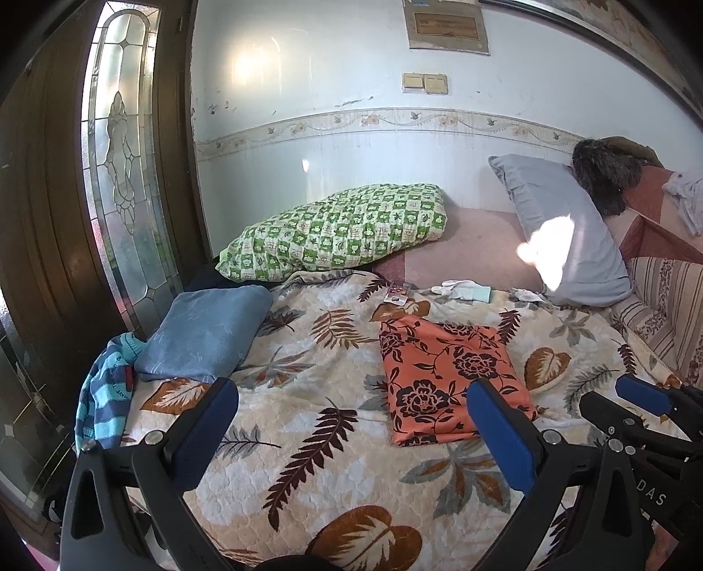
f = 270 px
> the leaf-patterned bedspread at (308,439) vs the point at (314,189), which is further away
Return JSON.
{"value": "point at (314,189)"}
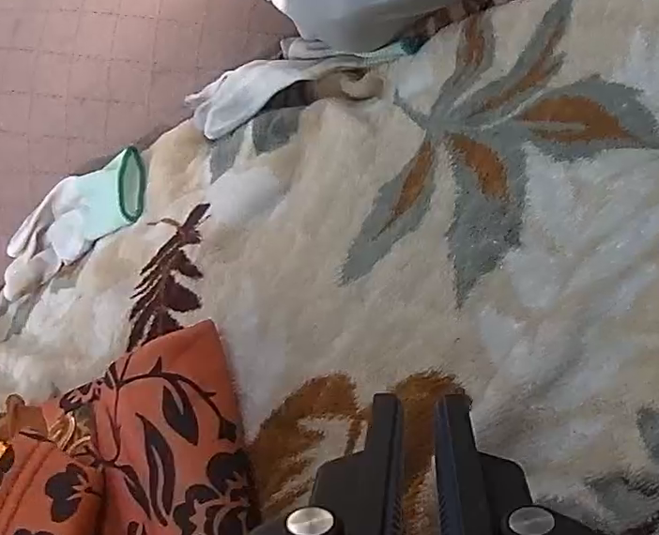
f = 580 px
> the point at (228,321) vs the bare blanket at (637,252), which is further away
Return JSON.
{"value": "point at (228,321)"}
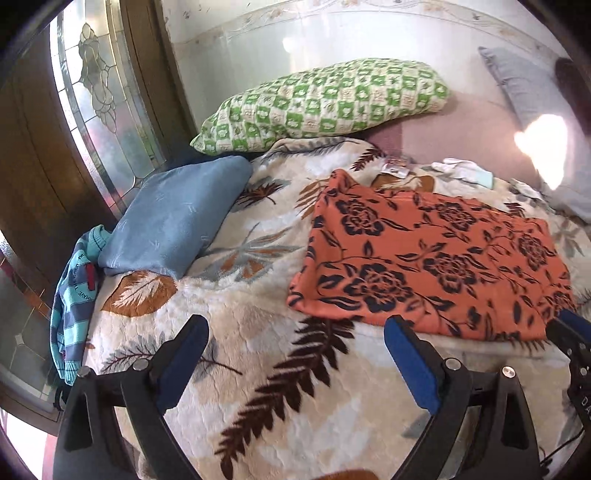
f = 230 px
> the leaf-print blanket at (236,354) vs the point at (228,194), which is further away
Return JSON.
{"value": "point at (228,194)"}
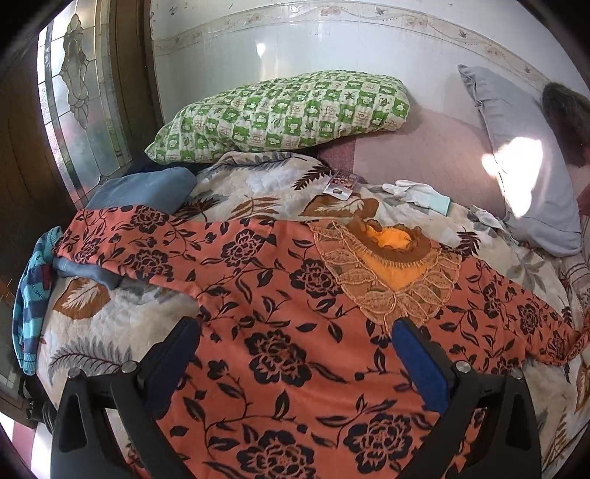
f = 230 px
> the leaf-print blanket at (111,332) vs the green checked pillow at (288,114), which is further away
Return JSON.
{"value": "green checked pillow"}
